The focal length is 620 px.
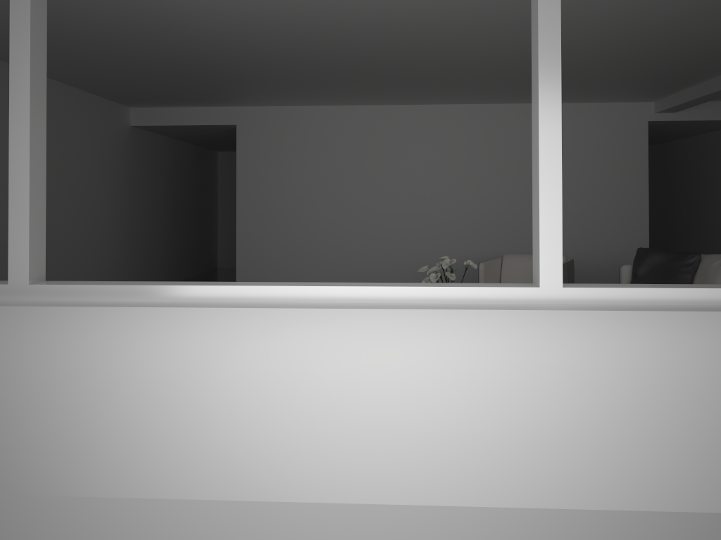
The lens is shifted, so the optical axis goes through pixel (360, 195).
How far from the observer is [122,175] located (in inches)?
309

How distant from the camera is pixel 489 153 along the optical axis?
7845 millimetres

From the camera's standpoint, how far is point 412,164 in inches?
311

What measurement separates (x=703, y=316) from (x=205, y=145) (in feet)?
30.6

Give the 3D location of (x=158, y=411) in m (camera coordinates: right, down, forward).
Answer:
(-0.84, 0.90, 2.59)

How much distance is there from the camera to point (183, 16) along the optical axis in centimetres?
419

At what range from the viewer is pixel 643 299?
7.13 feet

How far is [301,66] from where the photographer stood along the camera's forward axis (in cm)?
571

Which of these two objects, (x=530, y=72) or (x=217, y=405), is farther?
(x=530, y=72)

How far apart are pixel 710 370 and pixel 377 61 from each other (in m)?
3.80

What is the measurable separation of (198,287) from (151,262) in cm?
696

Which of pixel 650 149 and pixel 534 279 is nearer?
pixel 534 279

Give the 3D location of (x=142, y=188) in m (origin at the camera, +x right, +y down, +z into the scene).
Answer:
(-2.98, -0.09, 8.49)

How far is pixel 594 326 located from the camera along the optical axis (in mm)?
2492

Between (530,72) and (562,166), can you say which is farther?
(562,166)

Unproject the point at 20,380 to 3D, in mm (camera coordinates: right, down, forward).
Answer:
(-1437, 781, 2622)

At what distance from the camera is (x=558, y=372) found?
98.3 inches

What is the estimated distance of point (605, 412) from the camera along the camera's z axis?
2485 millimetres

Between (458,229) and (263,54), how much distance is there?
3.69 meters

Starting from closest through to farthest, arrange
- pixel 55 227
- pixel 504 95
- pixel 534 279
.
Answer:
pixel 534 279 → pixel 55 227 → pixel 504 95

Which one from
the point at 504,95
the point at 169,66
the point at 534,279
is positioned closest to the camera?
the point at 534,279

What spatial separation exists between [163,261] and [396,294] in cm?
770

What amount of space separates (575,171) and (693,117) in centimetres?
159
